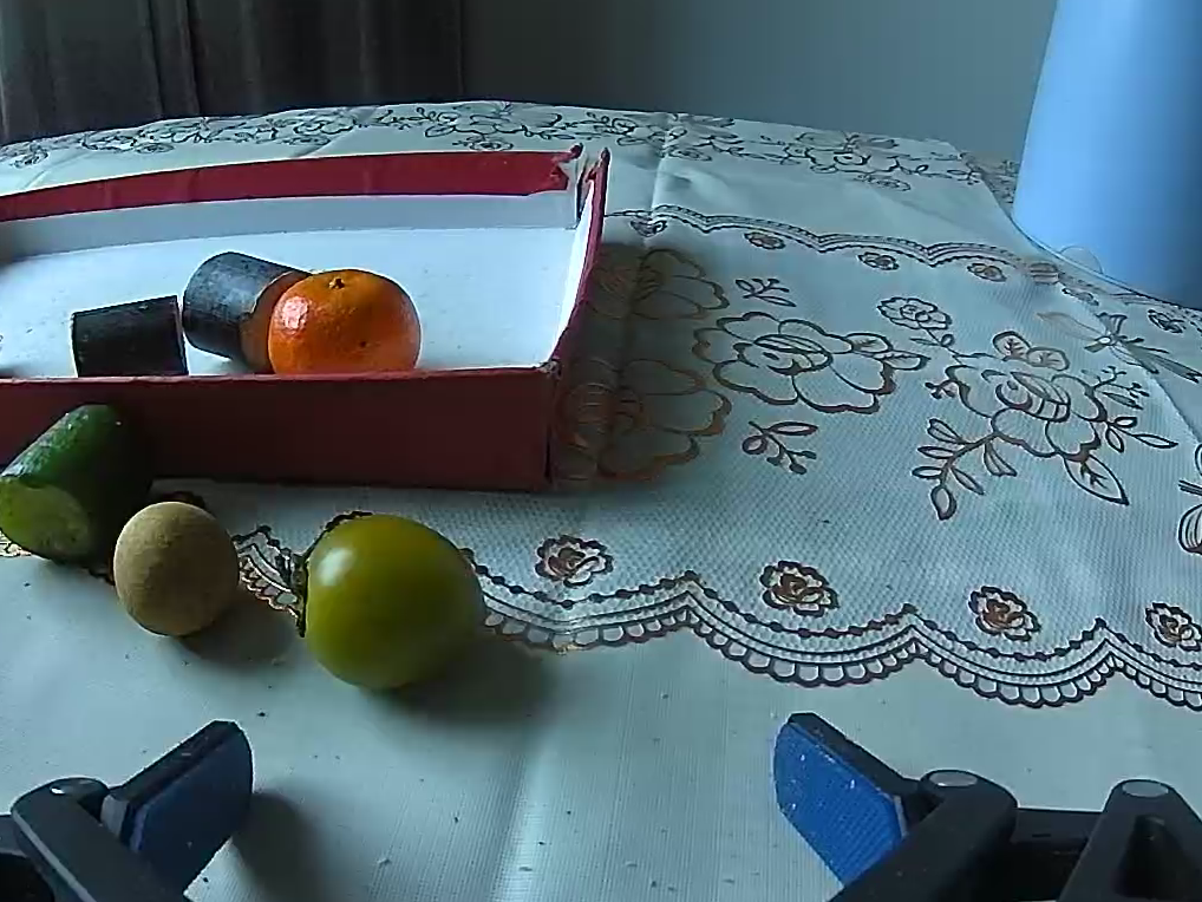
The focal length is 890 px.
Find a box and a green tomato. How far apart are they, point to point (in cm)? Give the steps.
Box: at (492, 239), depth ≈ 34.9 cm
Green tomato: at (393, 601), depth ≈ 15.9 cm
Gap across the image ≈ 13.1 cm
Depth gap = 34.9 - 15.9 = 19.0 cm
Distance = √(gap across the image² + depth gap²) = √(13.1² + 19.0²) = 23.1 cm
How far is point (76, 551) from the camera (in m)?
0.199
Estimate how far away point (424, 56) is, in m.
1.209
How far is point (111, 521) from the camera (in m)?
0.199
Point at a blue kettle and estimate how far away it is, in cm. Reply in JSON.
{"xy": [1155, 180], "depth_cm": 32.4}
